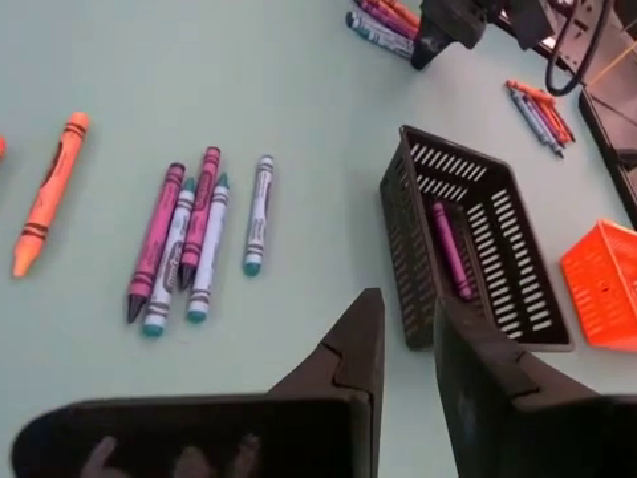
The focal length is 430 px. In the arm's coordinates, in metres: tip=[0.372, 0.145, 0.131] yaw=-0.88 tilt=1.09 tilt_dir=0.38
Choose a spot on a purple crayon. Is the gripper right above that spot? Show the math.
Purple crayon: pixel (446, 248)
Going straight down, the gripper lands at: (259, 423)
Gap right in the picture ≈ 0.123 m
Gap up in the picture ≈ 0.141 m
Picture right, in the arm's axes = (cos(yaw), sin(yaw)) = (cos(-0.88), sin(-0.88)) = (0.637, -0.771)
Picture up, in the arm's axes = (-sin(yaw), cos(yaw)) = (0.771, 0.637)
Move = gap right × picture right + gap up × picture up = 0.123 × (0.637, -0.771) + 0.141 × (0.771, 0.637) = (0.187, -0.005) m
New position = tip + move = (0.372, 0.145) + (0.187, -0.005) = (0.559, 0.140) m
Distance to move = √(0.187² + (-0.005)²) = 0.187 m
Lined up (within 0.02 m)? 0.187 ≥ 0.02, so no
